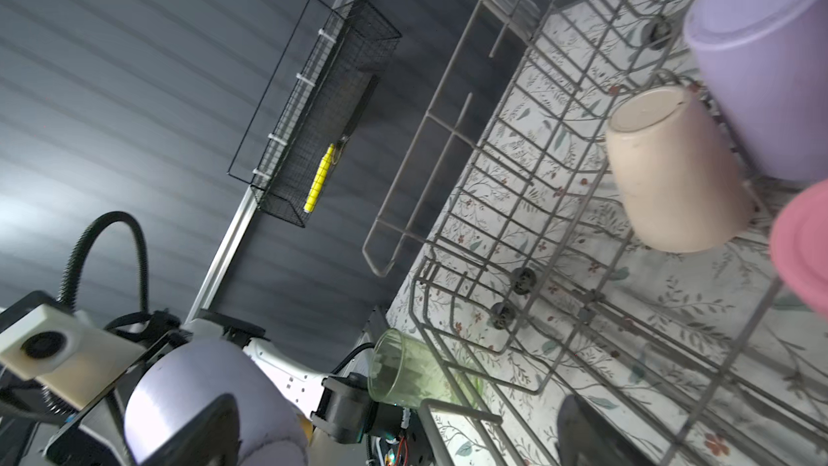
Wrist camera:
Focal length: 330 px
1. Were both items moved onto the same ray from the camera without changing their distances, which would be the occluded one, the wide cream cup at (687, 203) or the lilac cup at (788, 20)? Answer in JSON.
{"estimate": "the wide cream cup"}
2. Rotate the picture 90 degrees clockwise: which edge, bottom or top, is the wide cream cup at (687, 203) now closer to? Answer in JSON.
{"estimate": "bottom"}
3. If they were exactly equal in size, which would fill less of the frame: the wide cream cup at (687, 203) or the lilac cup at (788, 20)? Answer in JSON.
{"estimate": "the wide cream cup"}
